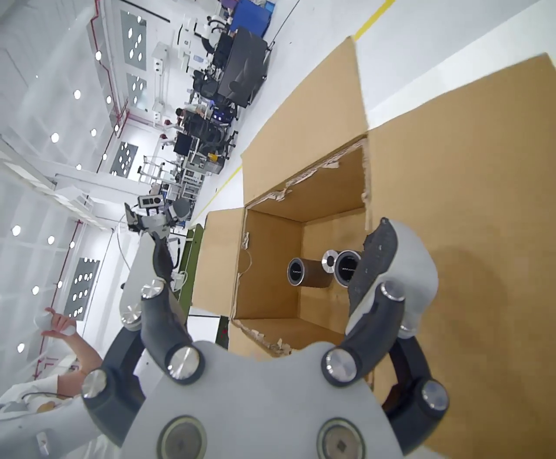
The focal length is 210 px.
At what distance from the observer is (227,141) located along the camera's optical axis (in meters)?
4.291

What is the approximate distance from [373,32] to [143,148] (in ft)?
22.966

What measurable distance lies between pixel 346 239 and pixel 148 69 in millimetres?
7521

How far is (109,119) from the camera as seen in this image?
243.96 inches

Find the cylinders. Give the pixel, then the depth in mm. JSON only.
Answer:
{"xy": [303, 271], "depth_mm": 361}

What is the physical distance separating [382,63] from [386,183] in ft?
4.953

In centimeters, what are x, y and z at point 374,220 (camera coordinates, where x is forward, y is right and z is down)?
(16.7, 8.6, 0.0)

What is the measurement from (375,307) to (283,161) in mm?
271

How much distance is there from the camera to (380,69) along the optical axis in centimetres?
119.5

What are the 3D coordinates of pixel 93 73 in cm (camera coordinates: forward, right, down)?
(499.7, -455.6, -382.6)

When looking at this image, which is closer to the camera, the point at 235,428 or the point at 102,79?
the point at 235,428

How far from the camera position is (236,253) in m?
0.427

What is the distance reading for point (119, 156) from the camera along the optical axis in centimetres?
628.8

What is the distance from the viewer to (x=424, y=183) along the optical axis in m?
0.134

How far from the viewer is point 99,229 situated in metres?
6.324

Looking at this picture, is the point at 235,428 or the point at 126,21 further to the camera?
the point at 126,21

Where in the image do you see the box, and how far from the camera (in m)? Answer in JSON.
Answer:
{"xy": [278, 261], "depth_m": 0.458}

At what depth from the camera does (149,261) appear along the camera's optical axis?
0.309 feet

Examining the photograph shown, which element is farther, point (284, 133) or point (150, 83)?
point (150, 83)
